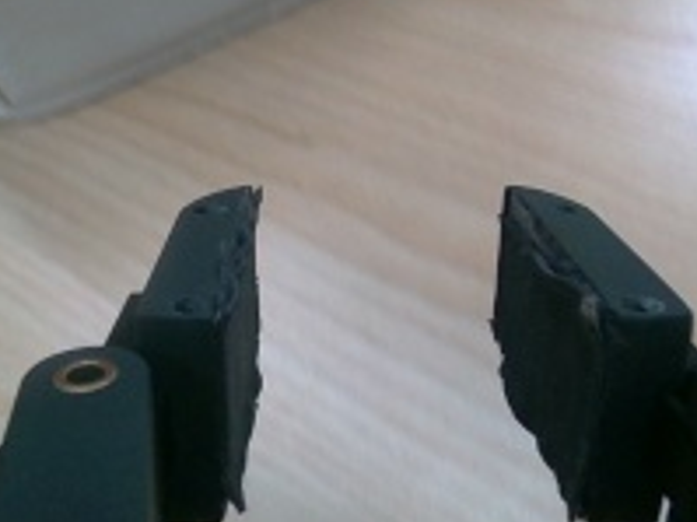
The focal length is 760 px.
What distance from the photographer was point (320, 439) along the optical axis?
174mm

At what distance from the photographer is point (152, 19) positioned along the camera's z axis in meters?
0.211

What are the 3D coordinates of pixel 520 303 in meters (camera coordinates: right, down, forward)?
(0.020, 0.005, 0.093)

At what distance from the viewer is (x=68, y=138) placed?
0.716ft

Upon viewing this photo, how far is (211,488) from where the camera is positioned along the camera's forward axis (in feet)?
0.259

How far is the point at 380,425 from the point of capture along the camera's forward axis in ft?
0.578

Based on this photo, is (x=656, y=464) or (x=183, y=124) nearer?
(x=656, y=464)

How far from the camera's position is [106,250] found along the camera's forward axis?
0.651 ft

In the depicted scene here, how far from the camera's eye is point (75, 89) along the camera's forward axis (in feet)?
0.710

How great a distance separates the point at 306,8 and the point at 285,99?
4.1 centimetres

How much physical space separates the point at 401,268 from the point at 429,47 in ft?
0.267

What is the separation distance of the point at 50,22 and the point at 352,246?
98 millimetres

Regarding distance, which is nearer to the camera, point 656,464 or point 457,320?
point 656,464

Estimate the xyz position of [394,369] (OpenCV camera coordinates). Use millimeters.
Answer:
(11, 25, 183)

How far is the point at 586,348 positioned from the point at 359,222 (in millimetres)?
130

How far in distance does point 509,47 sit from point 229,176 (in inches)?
3.88

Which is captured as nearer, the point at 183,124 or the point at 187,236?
the point at 187,236

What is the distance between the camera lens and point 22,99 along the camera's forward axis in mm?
209

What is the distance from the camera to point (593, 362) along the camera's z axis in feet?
0.250

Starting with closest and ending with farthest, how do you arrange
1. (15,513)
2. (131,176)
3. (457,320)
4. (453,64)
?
(15,513) → (457,320) → (131,176) → (453,64)

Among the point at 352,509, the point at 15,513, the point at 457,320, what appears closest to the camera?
the point at 15,513

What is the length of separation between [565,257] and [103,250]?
0.471ft

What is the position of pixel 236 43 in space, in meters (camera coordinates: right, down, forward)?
(-0.036, -0.070, 0.238)
